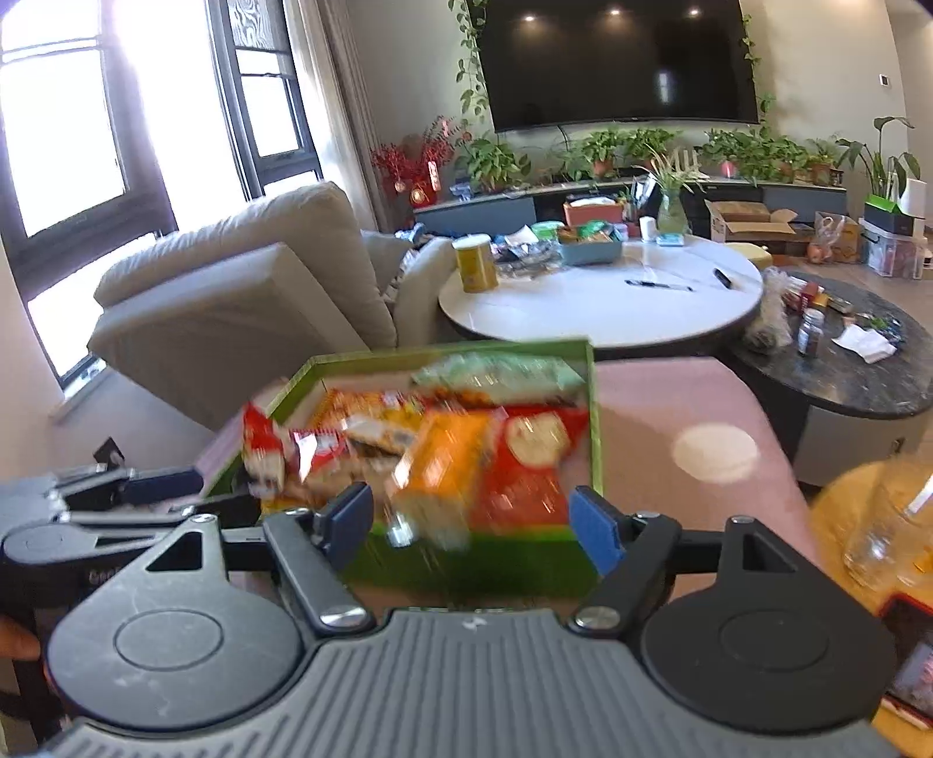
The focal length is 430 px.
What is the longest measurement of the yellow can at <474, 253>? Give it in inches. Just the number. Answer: 5.2
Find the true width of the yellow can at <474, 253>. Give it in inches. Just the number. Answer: 3.2
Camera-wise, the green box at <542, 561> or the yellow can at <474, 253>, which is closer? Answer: green box
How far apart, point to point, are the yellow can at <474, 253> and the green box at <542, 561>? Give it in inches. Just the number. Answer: 32.7
